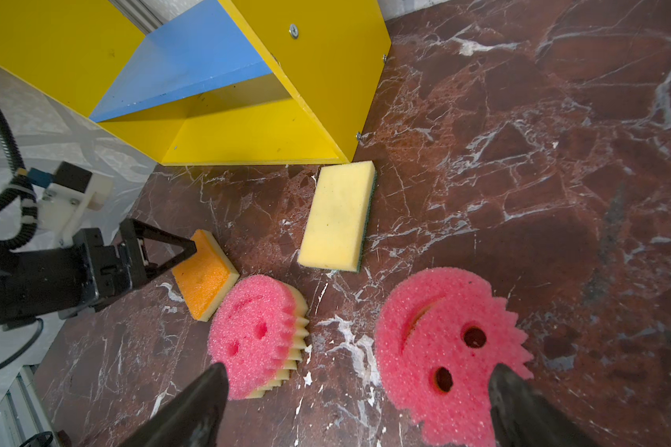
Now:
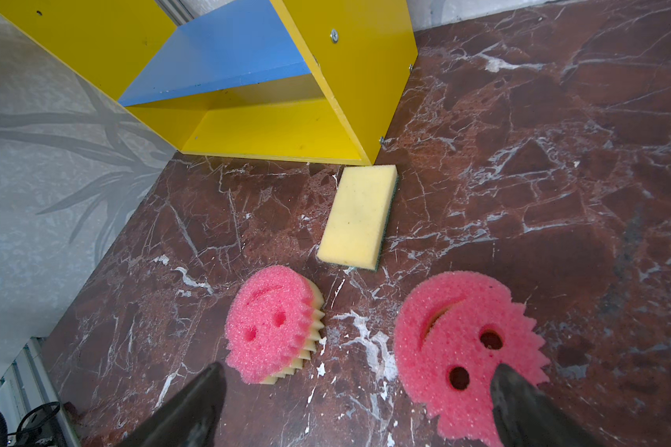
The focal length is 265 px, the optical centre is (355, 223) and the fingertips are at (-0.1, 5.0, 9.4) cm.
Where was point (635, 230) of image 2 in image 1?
[618, 209]
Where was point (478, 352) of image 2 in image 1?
[460, 352]
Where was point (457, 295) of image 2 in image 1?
[436, 293]
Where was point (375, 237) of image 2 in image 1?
[354, 237]
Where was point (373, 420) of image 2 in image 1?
[361, 427]
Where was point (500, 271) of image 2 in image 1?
[482, 263]
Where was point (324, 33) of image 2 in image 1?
[282, 29]
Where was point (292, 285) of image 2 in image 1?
[272, 295]
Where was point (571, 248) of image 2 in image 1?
[553, 233]
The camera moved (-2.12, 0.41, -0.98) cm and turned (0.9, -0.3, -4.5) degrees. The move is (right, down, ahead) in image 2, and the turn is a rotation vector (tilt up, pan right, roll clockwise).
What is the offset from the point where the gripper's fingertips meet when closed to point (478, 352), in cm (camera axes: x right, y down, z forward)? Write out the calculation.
In image 1: (460, 352)
Lens distortion: small
Corrected for the turn = (460, 352) rotated by (-0.9, 0.3, 4.5) degrees = (452, 365)
Disparity in x = 452 − 478 = -26 px
Pixels from centre = 452 − 355 = 97 px
Depth = (focal length × move right − pixels from centre × move ahead) ÷ disparity = (265 × (-2.12) − 97 × (-0.98)) ÷ (-26) = (-561.8 − (-95.06)) ÷ (-26) = -466.74 ÷ (-26) = 18.0 cm
Right of the camera ≈ 8.4 cm
Down from the camera ≈ 8.2 cm
Offset = (right, down, depth) − fingertips = (8.4, 8.2, 18.0) − (-0.1, 5.0, 9.4) = (8.5, 3.2, 8.6) cm
If I closed now, would that point be between the fingertips? no
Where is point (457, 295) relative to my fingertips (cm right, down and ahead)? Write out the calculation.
In image 1: (436, 293)
Lens distortion: small
Corrected for the turn = (436, 293) rotated by (-0.9, 0.3, 4.5) degrees = (432, 304)
Disparity in x = 432 − 457 = -25 px
Pixels from centre = 432 − 355 = 77 px
Depth = (focal length × move right − pixels from centre × move ahead) ÷ disparity = (265 × (-2.12) − 77 × (-0.98)) ÷ (-25) = (-561.8 − (-75.46)) ÷ (-25) = -486.34 ÷ (-25) = 19.5 cm
Right of the camera ≈ 7.5 cm
Down from the camera ≈ 4.9 cm
Offset = (right, down, depth) − fingertips = (7.5, 4.9, 19.5) − (-0.1, 5.0, 9.4) = (7.6, -0.1, 10.1) cm
If I closed now, would that point be between the fingertips? no
